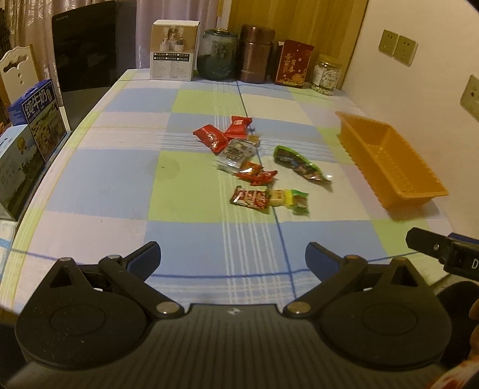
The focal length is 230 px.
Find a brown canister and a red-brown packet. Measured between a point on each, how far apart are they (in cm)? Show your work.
Brown canister: at (255, 48), depth ≈ 58.7 cm
Red-brown packet: at (208, 134), depth ≈ 38.6 cm
Difference in the image plane ≈ 35.5 cm
Depth difference = 58.7 − 38.6 = 20.1 cm
Total distance = √(difference in the image plane² + depth difference²) = √(35.5² + 20.1²) = 40.8 cm
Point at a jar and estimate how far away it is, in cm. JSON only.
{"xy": [326, 73], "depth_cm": 65.6}
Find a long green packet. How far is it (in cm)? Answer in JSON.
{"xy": [286, 157], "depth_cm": 37.0}
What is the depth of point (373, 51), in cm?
56.8
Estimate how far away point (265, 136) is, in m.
0.450
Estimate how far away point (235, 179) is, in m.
0.351
